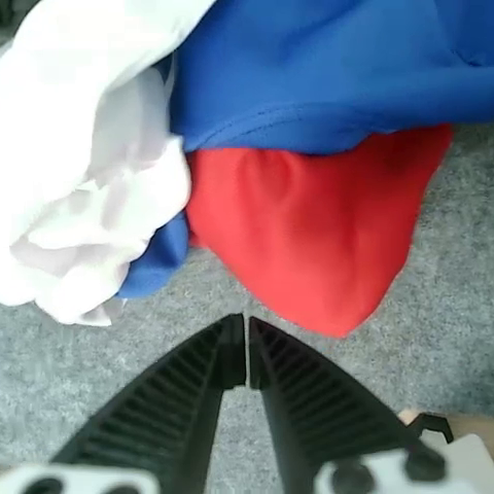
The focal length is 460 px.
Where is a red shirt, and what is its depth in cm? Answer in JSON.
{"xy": [305, 226], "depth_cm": 16.0}
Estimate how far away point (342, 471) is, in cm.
7.4
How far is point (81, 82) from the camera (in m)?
0.11
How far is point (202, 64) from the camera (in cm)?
15.0
